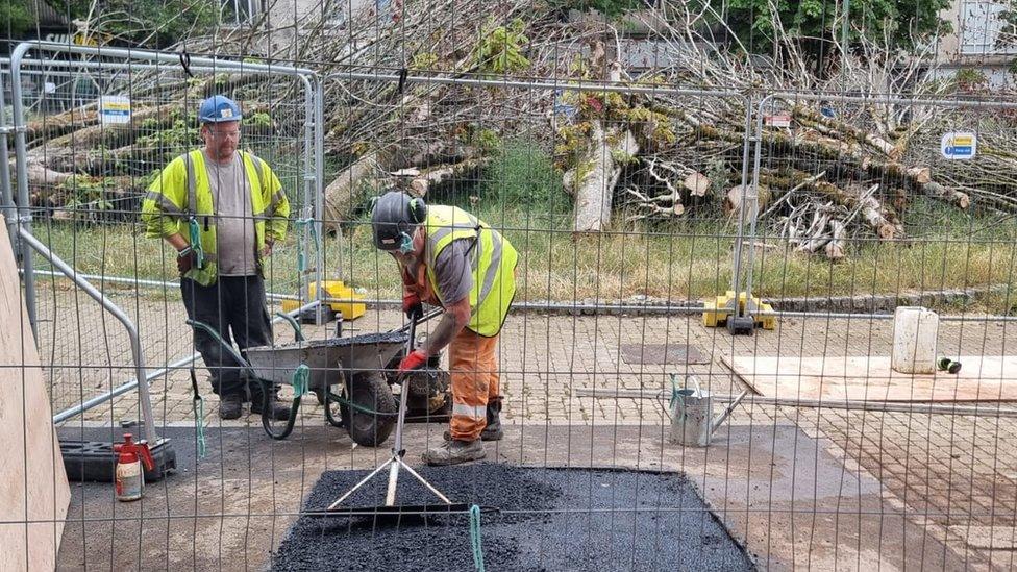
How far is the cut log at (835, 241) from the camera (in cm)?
836.7
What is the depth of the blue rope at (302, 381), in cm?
485.5
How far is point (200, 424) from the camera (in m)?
4.779
